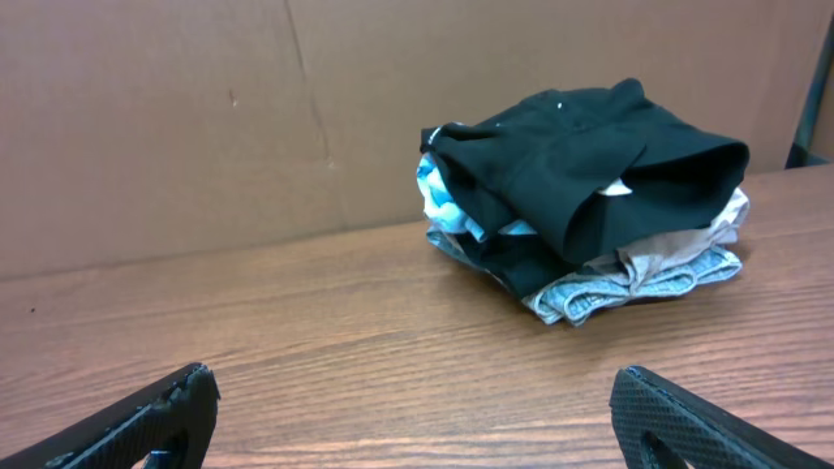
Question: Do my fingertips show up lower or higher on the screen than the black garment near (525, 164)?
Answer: Lower.

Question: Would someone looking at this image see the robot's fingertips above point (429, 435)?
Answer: Yes.

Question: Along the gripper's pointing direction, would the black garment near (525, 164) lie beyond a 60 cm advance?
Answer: No.

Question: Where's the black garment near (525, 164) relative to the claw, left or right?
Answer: Right.

